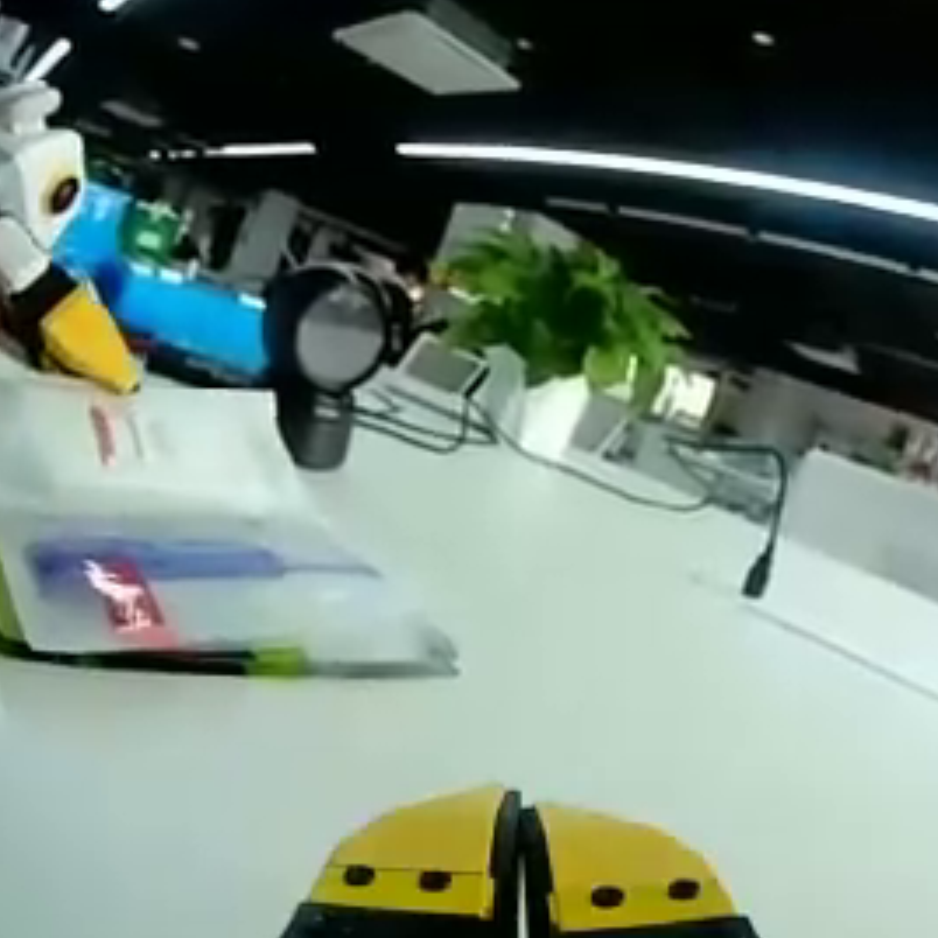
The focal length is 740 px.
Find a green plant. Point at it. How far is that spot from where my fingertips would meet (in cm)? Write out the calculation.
Where the fingertips would meet: pixel (612, 744), depth ≈ 12.8 cm
Green plant: pixel (565, 309), depth ≈ 98.1 cm
Ahead = object depth − fingertip depth = 98.1 − 12.8 = 85.3 cm
Right of the fingertips ≈ 0.8 cm
Down from the fingertips ≈ -23.1 cm
Straight-line distance = √(ahead² + right² + down²) = √(85.3² + 0.8² + (-23.1)²) = 88.4 cm
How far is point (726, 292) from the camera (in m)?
5.181
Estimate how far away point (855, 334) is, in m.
4.964
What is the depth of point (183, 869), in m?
0.113
